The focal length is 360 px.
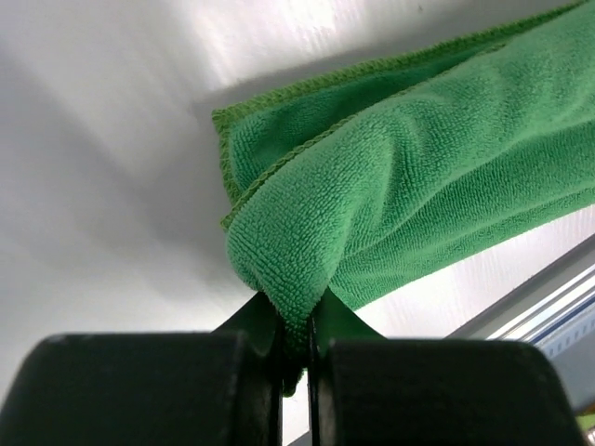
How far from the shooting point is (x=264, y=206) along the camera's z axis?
10.1cm

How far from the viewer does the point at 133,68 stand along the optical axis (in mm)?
115

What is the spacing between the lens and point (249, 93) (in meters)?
0.132

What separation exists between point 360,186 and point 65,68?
0.096m

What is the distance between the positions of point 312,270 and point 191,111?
7.6 cm

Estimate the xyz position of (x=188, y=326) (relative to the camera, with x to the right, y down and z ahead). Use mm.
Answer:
(-54, 49, 181)

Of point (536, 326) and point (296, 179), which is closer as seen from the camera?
point (296, 179)

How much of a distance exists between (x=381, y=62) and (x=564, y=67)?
0.221 feet

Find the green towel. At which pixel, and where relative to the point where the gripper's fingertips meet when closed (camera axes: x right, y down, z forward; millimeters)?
(390, 177), offset (32, -35, -34)

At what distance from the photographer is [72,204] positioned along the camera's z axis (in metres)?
0.129

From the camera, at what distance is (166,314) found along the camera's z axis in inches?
6.76

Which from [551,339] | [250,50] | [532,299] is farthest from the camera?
[551,339]

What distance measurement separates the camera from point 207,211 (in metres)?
0.152

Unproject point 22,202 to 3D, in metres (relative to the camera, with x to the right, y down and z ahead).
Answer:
(-0.094, -0.010, 0.123)

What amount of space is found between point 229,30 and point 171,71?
0.078 ft

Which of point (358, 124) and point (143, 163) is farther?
point (143, 163)

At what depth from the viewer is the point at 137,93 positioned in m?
0.119

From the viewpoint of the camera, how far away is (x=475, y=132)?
118 millimetres
